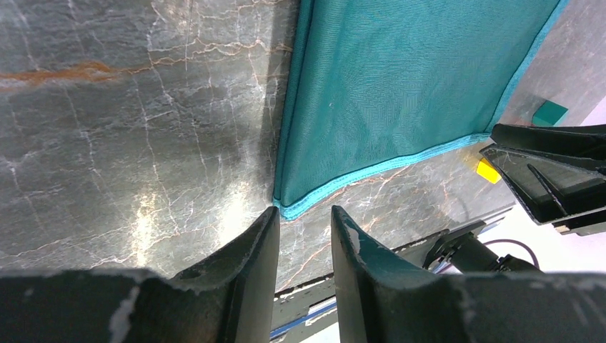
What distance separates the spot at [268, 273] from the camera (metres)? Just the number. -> 0.105
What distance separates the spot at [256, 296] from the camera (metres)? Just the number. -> 0.082
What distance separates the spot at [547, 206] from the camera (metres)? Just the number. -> 0.264
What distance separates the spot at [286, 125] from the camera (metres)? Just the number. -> 0.146
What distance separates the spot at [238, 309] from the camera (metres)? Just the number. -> 0.061
